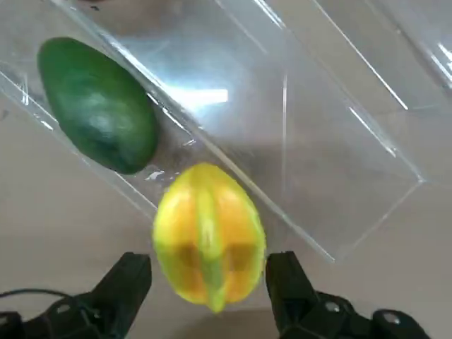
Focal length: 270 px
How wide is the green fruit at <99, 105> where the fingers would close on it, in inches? approx. 2.1 inches
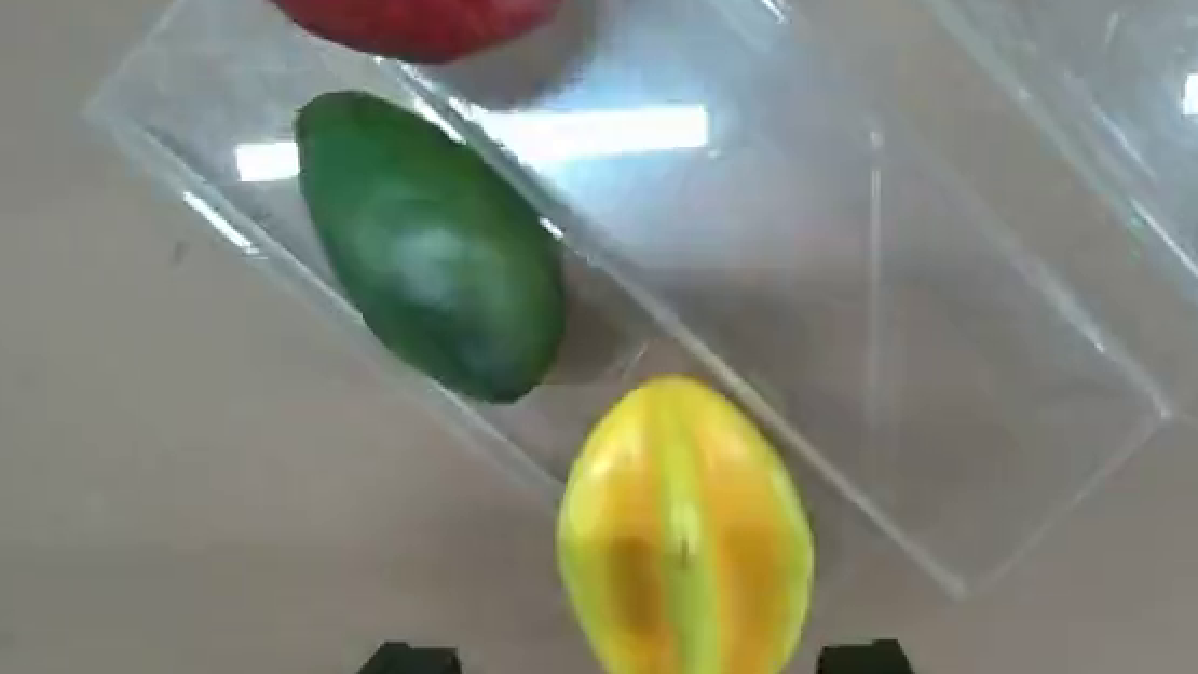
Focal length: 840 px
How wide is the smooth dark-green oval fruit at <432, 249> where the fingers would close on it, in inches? approx. 2.0 inches
